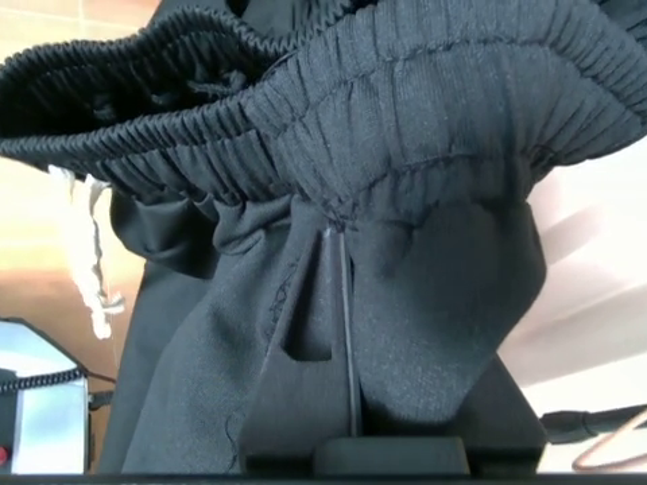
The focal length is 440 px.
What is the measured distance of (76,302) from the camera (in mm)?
1026

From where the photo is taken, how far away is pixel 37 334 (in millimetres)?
774

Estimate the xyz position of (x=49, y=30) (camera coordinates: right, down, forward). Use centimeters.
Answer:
(-83.3, -64.5, 130.4)

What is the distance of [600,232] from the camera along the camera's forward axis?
0.800 meters

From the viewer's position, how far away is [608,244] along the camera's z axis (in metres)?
0.790

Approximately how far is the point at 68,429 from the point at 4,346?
0.181 m

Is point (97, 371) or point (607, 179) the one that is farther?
point (97, 371)

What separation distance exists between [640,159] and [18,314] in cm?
128.4

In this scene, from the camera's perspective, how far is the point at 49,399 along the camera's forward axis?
74.4 cm

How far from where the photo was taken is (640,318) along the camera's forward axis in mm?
751

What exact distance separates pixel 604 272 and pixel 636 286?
6.1cm

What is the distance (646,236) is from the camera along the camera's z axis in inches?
28.72

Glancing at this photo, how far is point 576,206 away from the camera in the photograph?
0.834m

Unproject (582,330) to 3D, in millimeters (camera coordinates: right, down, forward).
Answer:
(529, 180, 856)

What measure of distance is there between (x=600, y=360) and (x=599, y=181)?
0.351m

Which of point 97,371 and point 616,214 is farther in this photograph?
point 97,371

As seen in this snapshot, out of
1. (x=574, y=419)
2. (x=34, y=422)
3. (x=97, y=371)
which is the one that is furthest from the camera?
(x=97, y=371)

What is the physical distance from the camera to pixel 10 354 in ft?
2.442

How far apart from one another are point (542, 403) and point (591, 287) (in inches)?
12.00

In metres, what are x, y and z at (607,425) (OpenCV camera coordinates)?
(0.273, 0.176, 0.402)

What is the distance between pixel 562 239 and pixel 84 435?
98.1cm

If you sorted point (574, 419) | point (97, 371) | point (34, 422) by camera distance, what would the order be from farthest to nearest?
1. point (97, 371)
2. point (34, 422)
3. point (574, 419)
